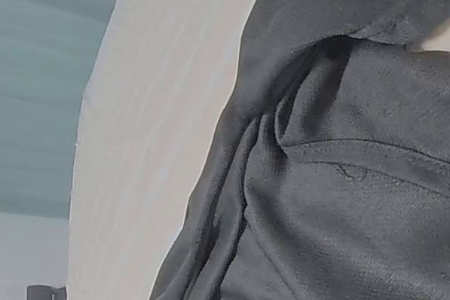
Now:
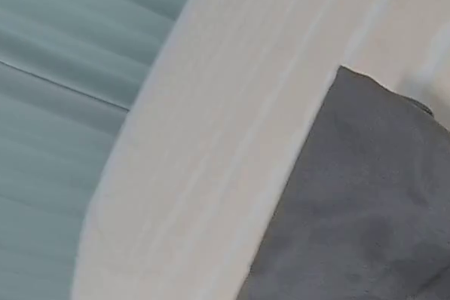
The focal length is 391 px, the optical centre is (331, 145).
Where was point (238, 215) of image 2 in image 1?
[214, 58]
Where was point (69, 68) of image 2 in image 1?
out of view
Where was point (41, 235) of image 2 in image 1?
[43, 129]
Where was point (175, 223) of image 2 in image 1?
[161, 82]
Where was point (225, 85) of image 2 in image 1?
out of view
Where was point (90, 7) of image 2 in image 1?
out of view
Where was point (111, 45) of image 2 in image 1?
out of view
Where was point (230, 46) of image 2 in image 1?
out of view
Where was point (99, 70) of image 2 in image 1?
out of view
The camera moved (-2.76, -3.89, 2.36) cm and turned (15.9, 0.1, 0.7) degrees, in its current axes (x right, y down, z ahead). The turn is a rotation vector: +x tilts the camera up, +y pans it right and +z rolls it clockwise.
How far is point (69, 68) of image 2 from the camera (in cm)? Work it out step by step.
In image 1: out of view, so can't triangulate
Estimated depth ≈ 133.9 cm
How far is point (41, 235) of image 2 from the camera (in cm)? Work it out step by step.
In image 1: (43, 129)
Lens distortion: too large to triangulate
Estimated depth ≈ 167.0 cm
